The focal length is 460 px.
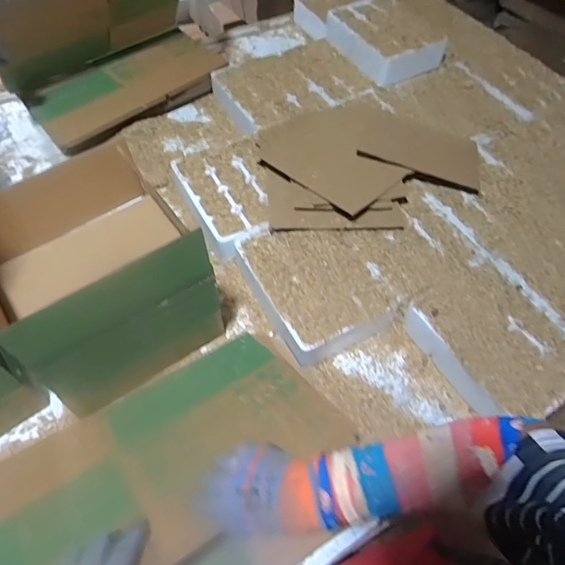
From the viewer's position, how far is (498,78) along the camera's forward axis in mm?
1092

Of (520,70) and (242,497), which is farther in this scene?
(520,70)

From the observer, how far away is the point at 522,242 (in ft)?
2.629

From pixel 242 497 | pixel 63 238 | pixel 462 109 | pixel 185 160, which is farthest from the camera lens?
pixel 462 109

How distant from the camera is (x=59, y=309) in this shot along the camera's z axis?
0.512m

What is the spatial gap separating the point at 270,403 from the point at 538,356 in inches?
15.87

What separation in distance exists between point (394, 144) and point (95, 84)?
0.672 meters

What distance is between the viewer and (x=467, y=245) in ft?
2.620

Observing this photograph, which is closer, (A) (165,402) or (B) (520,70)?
(A) (165,402)

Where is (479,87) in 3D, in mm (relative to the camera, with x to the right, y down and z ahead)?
(461, -456, 1080)

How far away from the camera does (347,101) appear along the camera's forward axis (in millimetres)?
1027

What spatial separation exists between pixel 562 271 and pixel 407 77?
1.914 ft

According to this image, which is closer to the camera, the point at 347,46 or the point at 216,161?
the point at 216,161

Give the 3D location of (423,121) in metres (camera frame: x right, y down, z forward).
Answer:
(0.304, -0.347, 0.996)

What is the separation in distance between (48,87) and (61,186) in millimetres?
561

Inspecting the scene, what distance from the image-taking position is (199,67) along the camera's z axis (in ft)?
3.622

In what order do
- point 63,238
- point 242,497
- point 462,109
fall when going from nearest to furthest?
1. point 242,497
2. point 63,238
3. point 462,109

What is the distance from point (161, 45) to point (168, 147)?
0.305 meters

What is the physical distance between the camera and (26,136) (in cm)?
105.2

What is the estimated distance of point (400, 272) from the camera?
2.476 feet

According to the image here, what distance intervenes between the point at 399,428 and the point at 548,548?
41.7 centimetres

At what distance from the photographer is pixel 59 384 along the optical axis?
55.9 cm

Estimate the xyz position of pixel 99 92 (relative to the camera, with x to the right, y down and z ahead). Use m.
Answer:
(-0.411, -0.427, 1.038)
